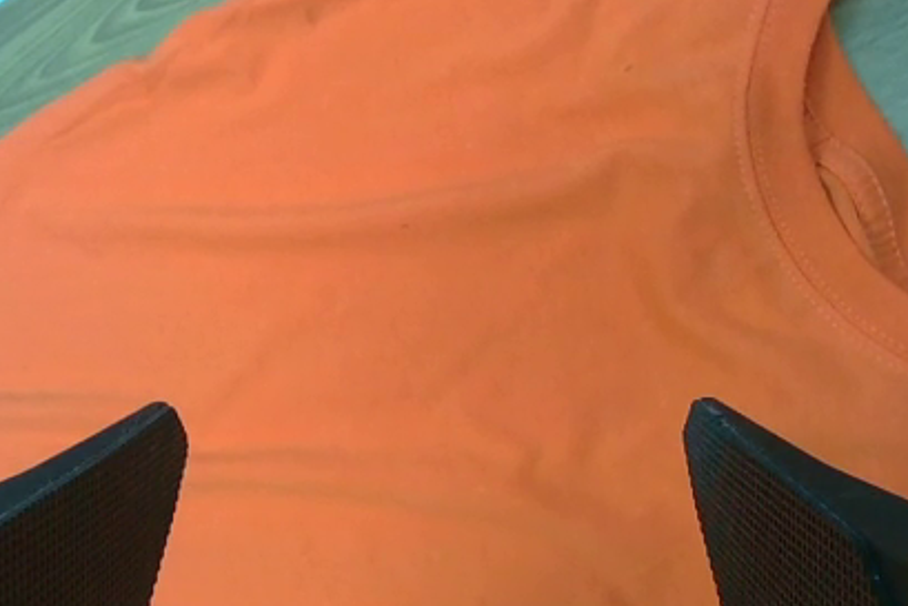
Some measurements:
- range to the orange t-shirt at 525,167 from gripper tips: 8 inches
